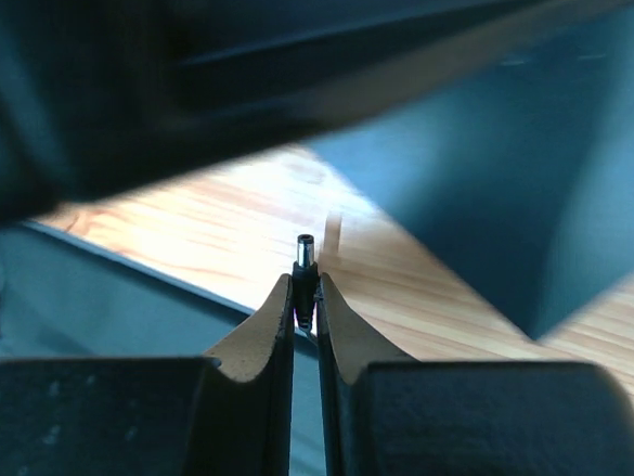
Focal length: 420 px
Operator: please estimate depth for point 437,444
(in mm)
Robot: 31
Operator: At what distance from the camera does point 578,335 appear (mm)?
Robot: 119
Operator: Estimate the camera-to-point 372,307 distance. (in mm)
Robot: 145
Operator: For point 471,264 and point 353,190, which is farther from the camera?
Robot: point 353,190
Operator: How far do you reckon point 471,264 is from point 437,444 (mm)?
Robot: 83
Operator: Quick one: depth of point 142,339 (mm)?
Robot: 200
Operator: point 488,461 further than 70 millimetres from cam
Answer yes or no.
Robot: no
